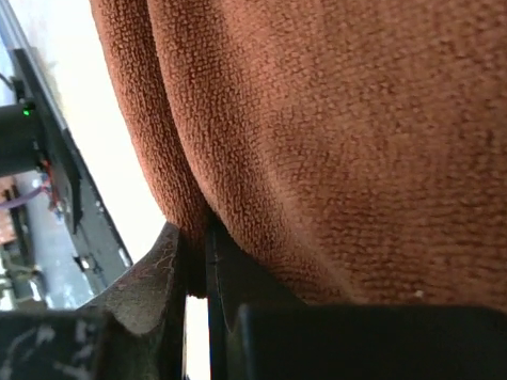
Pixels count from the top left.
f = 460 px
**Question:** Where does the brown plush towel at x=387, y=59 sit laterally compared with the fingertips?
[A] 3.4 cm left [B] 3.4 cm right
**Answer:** [B]

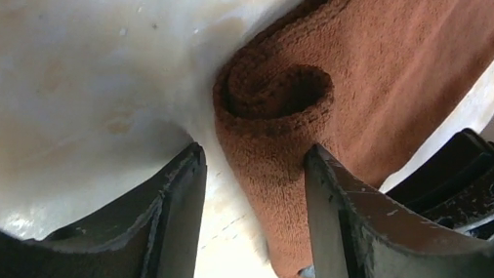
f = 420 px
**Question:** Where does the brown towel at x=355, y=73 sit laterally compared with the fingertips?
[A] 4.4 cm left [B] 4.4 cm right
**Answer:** [B]

